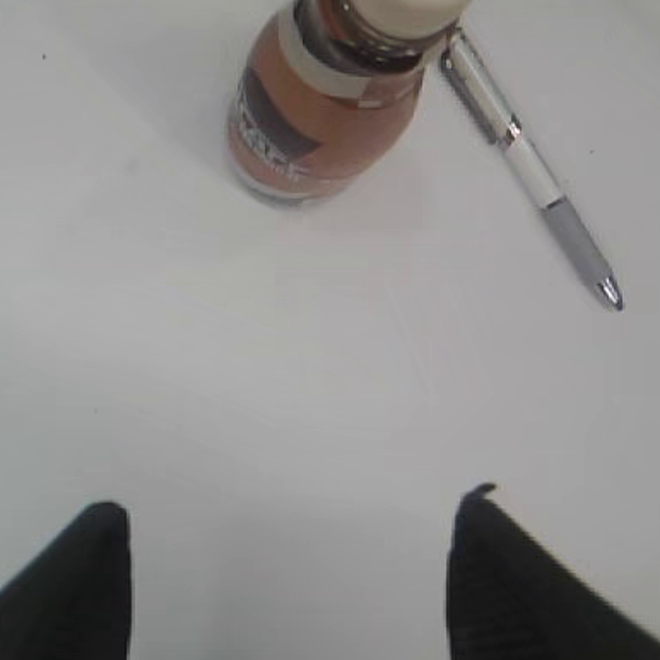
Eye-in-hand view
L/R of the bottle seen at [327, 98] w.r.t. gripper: right
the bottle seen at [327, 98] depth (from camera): 24.4 cm
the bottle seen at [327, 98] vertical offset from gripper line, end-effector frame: up 5.1 cm
